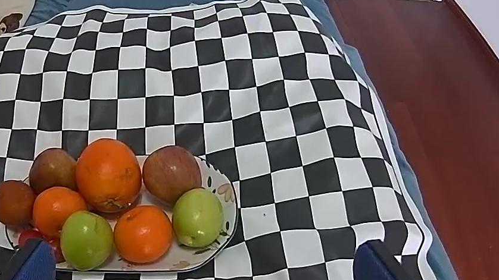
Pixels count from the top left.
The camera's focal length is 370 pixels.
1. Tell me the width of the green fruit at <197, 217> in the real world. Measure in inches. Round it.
Best guess: 2in.
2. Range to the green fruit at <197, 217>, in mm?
362mm.
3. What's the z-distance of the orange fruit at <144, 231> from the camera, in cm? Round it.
It's roughly 35cm from the lens.
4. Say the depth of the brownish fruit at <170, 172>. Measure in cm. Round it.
Estimated at 39cm.
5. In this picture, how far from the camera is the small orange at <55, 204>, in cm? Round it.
The camera is 37cm from the small orange at <55, 204>.
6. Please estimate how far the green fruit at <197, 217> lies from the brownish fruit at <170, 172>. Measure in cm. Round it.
The distance is about 6cm.
